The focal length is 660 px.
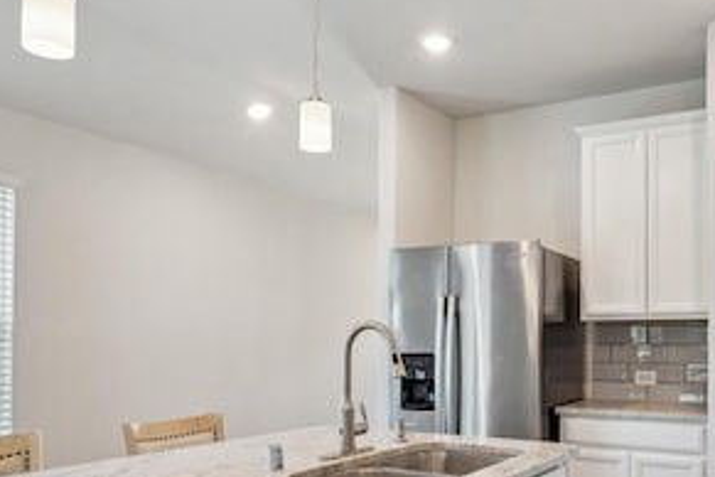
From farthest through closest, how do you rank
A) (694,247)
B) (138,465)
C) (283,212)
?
(283,212) > (694,247) > (138,465)

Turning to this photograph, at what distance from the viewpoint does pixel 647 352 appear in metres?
3.58

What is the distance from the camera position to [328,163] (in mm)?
5532

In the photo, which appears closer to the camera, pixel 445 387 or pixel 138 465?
pixel 138 465

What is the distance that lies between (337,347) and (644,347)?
335 cm

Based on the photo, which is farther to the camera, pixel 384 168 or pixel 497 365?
pixel 384 168

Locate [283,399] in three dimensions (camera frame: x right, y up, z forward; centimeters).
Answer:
(-59, -138, 556)

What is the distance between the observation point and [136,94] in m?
4.16

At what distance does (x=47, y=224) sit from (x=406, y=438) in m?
2.75

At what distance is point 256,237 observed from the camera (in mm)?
5541

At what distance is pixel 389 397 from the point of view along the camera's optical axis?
12.3 feet

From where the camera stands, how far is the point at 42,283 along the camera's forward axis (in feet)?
13.2

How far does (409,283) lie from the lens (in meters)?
3.72

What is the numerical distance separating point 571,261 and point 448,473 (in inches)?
76.1

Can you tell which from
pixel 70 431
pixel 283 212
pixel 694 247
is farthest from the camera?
pixel 283 212

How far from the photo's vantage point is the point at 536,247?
3.34 meters

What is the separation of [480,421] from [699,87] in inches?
89.8

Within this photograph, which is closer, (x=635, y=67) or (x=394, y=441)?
(x=394, y=441)

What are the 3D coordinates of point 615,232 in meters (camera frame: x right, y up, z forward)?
(1.44, 0.03, 3.51)

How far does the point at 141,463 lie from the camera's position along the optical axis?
194cm

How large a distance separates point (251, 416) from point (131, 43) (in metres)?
2.81

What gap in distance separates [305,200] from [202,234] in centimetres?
125

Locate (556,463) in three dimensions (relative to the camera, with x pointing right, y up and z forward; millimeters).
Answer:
(623, -702, 1897)
